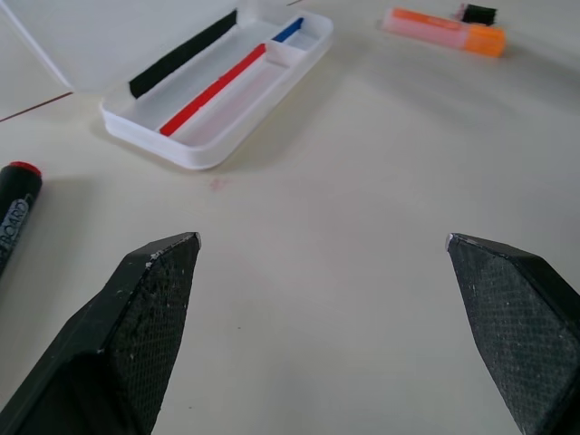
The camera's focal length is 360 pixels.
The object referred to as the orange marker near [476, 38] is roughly 11.8 centimeters long.
